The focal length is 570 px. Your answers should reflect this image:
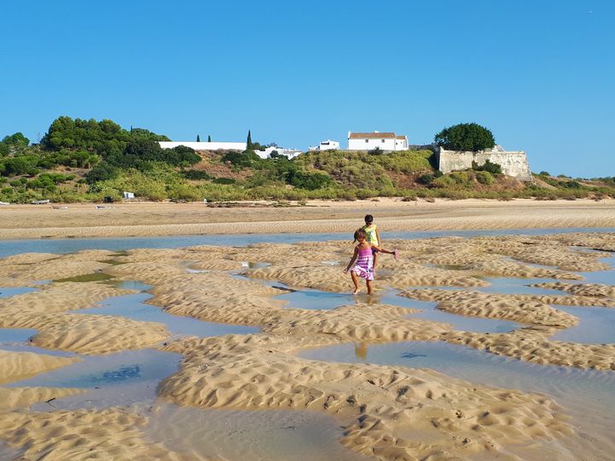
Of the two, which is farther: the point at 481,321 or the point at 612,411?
the point at 481,321

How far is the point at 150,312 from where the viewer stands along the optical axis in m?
10.8

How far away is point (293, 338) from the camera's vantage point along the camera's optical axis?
847cm

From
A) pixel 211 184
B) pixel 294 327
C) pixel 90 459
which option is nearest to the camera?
pixel 90 459

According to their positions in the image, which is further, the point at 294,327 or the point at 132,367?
the point at 294,327

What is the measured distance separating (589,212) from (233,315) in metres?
31.6

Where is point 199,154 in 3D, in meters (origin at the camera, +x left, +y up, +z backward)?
(11.86, 8.45, -64.19)

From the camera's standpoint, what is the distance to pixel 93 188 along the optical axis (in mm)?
44177

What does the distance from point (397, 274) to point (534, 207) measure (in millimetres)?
28643

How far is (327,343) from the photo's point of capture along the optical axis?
8242 millimetres

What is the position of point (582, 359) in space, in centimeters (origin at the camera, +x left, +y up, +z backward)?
(-347, -163, -692)

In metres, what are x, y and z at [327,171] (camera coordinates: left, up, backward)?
(-2.08, 6.16, -59.11)

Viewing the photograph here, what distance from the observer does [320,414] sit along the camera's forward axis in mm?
5646

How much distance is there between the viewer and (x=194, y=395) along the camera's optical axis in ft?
20.6

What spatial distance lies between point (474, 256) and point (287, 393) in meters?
12.0

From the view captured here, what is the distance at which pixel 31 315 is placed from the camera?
1028cm

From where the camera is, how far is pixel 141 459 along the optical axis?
15.5 feet

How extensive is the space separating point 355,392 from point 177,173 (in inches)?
1931

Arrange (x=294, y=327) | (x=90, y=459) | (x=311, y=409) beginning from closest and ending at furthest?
(x=90, y=459) → (x=311, y=409) → (x=294, y=327)

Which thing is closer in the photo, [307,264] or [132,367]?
[132,367]

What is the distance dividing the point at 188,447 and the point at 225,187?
42.4m

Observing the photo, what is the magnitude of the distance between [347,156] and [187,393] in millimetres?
59229

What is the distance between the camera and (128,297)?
1234 cm
